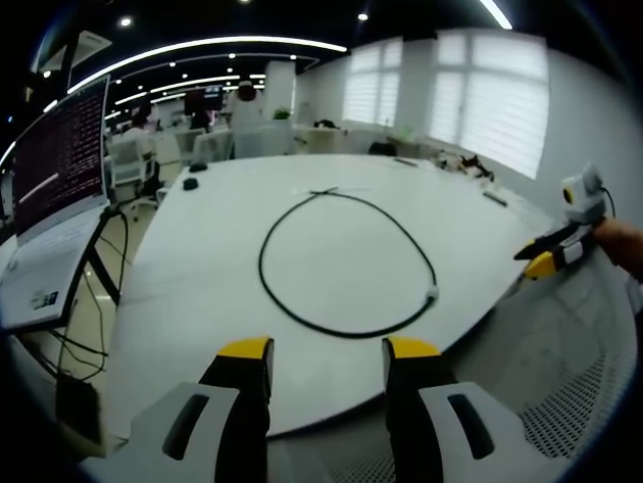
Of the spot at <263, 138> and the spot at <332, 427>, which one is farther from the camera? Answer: spot at <263, 138>
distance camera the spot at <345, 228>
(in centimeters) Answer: 49.7
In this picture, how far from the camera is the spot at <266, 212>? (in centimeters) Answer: 53.2
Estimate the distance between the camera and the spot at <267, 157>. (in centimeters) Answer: 106.7
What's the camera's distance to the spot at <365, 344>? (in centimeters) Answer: 25.1
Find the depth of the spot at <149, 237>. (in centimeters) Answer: 40.1
